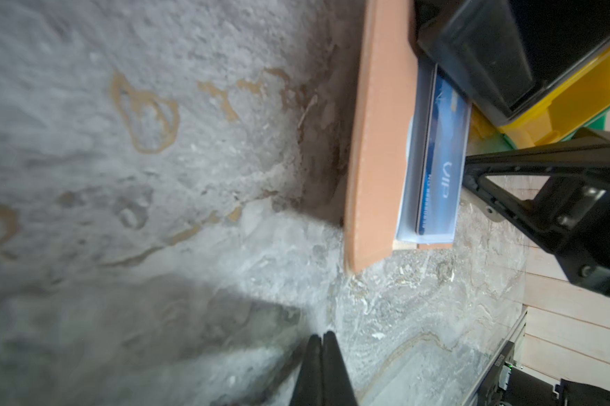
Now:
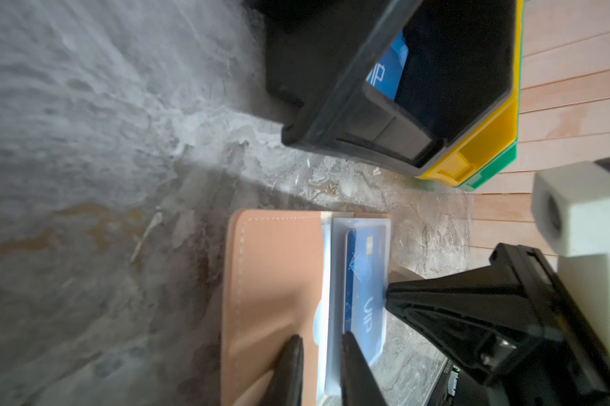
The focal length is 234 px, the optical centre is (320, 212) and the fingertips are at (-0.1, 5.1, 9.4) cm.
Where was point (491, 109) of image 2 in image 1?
[596, 51]
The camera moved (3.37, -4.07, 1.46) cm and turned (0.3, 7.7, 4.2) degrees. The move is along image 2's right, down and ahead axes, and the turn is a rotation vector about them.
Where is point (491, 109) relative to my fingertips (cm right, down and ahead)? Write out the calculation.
Same point in image 1: (596, 51)
Lens distortion: small
With the camera's turn undone = (596, 51) rotated by (-0.3, -7.7, -4.2) degrees = (520, 57)
Parallax in y = 57 - 109 = -52 px
Pixels from centre = 57 - 212 = -155 px
Depth = (focal length · move down - pixels from centre · move ahead) / parallax = (234 · (-4.07) - (-155) · 1.46) / (-52) = (-952.38 - (-226.3)) / (-52) = -726.08 / (-52) = 14.0 cm
Right of the camera ≈ 10.2 cm
Down from the camera ≈ -5.8 cm
From the fingertips = (right, down, depth) - fingertips = (10.2, -5.8, 14.0) - (-0.1, 5.1, 9.4) = (10.3, -10.9, 4.6) cm
Would the fingertips close on that exact spot? no
